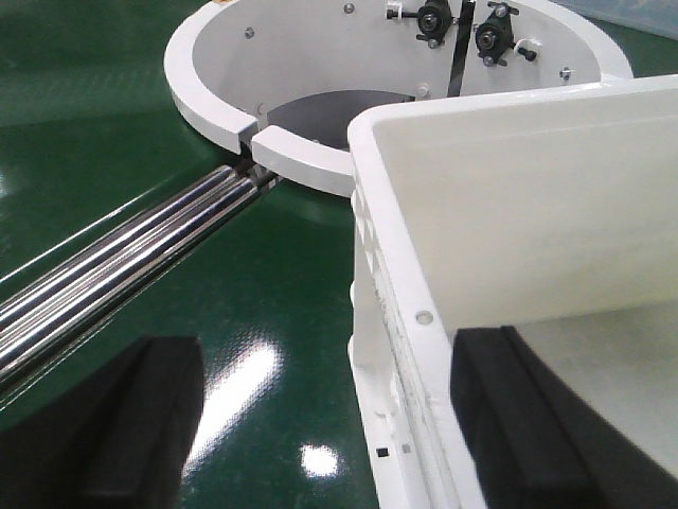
**Question:** Estimate how far from the lens the spot at column 235, row 445 is. Round it. Reply in plain English.
**Answer:** Roughly 40 cm.

**Question:** Can you tell if the spot at column 644, row 298 is more than 30 cm away from the camera? True or false?
**Answer:** True

**Question:** How far is the spot at column 201, row 177 from me, looking through this camera? Round it. Reply in plain English.
**Answer:** It's 63 cm away.

**Question:** Would you say the spot at column 395, row 285 is behind the spot at column 292, row 74, depth-wise, from the camera's view? True or false?
**Answer:** False

**Question:** I'd like the distance from the camera to the spot at column 224, row 28. Round it. Reply in plain English.
**Answer:** 87 cm or so.

**Question:** So how far away from us is the spot at column 22, row 449 in this picture? Round it. Reply in plain English.
**Answer:** Roughly 7 cm from the viewpoint.

**Question:** Distance between the spot at column 644, row 298 and the spot at column 292, row 74 please
Round it. Reply in plain English.
**Answer:** Looks like 77 cm.

